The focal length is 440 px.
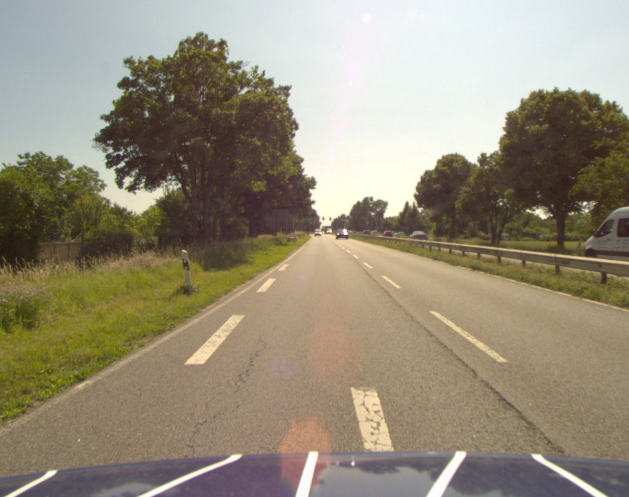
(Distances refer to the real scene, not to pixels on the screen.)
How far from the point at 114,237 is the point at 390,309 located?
25.9 metres

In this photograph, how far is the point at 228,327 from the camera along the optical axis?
7.69m

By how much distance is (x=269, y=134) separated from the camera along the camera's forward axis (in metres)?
21.9

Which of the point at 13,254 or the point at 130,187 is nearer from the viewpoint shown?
the point at 13,254

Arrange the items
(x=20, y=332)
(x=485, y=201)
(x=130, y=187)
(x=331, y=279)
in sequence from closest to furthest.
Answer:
(x=20, y=332)
(x=331, y=279)
(x=130, y=187)
(x=485, y=201)

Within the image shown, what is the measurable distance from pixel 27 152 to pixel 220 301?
2015 inches

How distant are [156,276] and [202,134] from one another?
468 inches

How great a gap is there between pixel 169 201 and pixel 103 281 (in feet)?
144

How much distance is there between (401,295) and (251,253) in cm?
1570

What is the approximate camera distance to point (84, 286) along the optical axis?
10.4 m

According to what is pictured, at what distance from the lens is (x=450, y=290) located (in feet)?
37.8

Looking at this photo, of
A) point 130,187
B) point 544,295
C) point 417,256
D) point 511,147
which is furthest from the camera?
point 511,147

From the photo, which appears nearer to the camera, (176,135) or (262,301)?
(262,301)

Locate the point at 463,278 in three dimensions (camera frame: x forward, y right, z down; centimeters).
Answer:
(1409, 478, 94)

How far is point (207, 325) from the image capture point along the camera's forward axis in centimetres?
790

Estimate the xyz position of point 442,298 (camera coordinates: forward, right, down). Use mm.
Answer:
(10250, 2984, 1154)

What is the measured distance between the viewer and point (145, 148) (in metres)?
23.7

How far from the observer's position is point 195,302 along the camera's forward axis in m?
9.84

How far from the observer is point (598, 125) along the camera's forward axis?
33.0m

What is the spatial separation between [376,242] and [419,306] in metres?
35.4

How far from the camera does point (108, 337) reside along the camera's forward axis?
704cm

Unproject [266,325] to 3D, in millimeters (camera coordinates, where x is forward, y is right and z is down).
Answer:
(7735, -846, 1363)

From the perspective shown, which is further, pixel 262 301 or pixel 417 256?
pixel 417 256
